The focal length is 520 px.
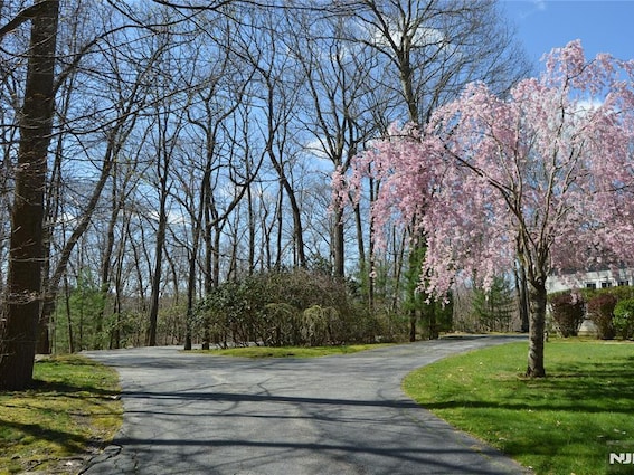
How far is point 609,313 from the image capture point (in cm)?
1784

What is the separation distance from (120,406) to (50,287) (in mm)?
3826

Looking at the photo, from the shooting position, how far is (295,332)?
17395 millimetres

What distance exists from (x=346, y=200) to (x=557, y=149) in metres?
3.93

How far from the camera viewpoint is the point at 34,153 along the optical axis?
16.4 ft

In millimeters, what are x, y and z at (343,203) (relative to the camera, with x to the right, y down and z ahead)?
(542, -676, 10521)

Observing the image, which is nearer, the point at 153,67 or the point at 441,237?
the point at 153,67

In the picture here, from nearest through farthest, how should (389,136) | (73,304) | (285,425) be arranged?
(285,425) < (389,136) < (73,304)

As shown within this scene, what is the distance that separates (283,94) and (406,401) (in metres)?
18.9

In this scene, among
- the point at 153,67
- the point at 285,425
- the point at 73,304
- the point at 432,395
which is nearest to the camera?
the point at 153,67

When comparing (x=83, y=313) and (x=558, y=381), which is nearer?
(x=558, y=381)

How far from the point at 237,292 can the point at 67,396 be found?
9.92m

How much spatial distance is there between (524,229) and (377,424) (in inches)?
183

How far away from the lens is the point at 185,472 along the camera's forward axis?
4.57 meters

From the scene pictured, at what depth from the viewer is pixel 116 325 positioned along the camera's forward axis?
25930 millimetres

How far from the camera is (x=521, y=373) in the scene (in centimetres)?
950

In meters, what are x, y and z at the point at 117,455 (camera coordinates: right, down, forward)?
(-1.93, 2.12, 5.08)

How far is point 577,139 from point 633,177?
1.14 meters

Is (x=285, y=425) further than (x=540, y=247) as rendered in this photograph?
No

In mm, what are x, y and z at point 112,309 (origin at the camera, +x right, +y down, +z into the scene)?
(-12802, 4478, 32758)

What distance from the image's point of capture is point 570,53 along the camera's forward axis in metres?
9.05

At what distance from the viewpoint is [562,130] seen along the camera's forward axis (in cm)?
916

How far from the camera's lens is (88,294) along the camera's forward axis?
25.0 m
